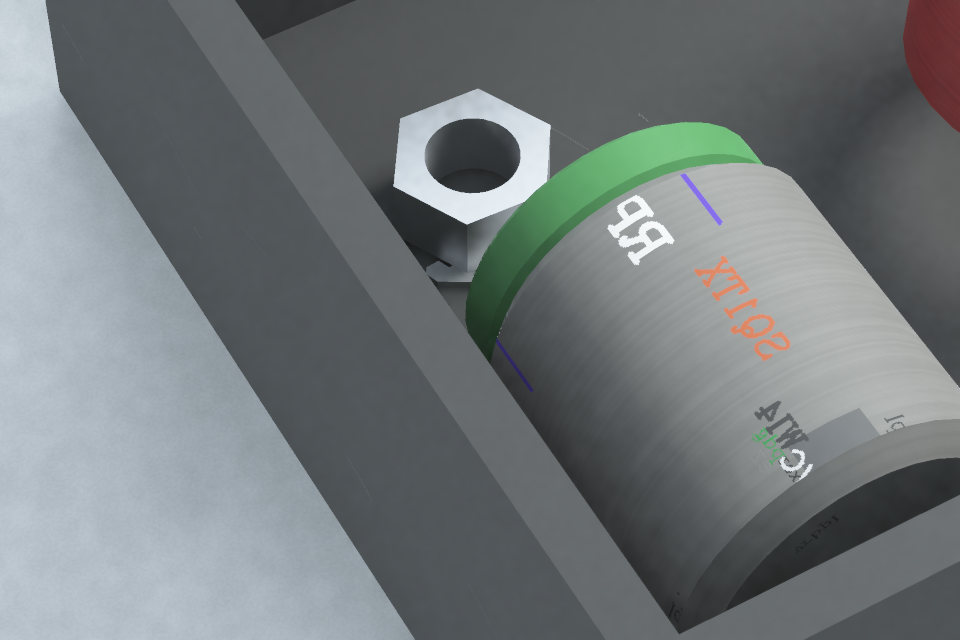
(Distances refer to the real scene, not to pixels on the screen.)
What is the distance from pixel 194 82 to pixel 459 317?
4.56 inches

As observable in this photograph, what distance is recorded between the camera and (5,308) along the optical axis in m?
0.906

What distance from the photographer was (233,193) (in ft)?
2.713

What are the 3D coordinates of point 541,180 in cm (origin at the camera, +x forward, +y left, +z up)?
(89.6, -1.5, 3.5)

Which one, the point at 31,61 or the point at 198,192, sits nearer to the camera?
the point at 198,192

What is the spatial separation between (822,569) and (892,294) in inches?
7.82

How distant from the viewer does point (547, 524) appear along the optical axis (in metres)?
0.723

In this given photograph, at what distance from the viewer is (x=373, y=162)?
0.930m

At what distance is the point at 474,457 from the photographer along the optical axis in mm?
737

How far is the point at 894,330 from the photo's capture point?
800 mm

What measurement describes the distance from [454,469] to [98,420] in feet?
0.521

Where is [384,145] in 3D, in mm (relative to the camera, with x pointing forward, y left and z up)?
(933, 25, 46)

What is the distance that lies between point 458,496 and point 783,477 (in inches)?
2.78

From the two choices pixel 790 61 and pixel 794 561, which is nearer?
pixel 794 561

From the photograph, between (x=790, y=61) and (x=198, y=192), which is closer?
(x=198, y=192)

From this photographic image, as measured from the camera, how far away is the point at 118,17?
85.7 centimetres

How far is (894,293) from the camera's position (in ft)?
2.963
